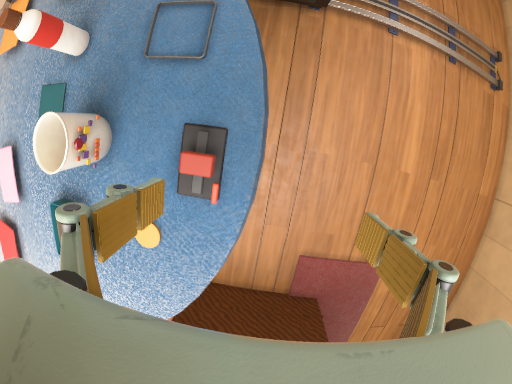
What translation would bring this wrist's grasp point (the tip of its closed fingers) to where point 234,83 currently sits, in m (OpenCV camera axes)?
(-0.042, -0.201, 0.169)

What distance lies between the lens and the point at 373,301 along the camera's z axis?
131.7 cm

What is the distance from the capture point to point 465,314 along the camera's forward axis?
1.13m

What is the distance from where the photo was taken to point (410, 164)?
109.2cm

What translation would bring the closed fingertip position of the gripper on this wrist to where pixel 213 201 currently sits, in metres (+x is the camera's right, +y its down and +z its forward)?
(-0.078, -0.002, 0.195)

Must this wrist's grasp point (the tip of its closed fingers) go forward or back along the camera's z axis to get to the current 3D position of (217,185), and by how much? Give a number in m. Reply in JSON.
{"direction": "forward", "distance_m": 0.189}

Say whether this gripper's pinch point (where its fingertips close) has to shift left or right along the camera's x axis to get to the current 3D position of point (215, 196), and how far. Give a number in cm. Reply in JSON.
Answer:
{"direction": "left", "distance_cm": 7.4}

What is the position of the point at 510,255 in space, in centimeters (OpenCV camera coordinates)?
(169.1, 42.2, 86.9)

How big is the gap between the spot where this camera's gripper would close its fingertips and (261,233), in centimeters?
103.9

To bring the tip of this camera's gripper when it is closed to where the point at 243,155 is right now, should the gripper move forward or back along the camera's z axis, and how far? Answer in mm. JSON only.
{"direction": "forward", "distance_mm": 199}

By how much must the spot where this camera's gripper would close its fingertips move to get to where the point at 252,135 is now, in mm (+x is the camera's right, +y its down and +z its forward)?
(-12, -113, 190)

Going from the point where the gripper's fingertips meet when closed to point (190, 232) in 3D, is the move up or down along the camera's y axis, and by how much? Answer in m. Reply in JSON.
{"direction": "down", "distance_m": 0.059}

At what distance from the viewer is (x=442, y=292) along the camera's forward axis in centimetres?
9.2

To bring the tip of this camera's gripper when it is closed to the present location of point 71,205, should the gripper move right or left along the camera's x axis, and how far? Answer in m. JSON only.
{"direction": "left", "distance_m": 0.109}

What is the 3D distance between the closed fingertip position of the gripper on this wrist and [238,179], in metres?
0.22

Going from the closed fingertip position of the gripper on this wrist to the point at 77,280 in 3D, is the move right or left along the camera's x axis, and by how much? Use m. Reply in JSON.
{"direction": "left", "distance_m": 0.042}

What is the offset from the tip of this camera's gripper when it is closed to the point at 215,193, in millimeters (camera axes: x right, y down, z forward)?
(-74, -16, 192)

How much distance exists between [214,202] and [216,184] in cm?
3.1
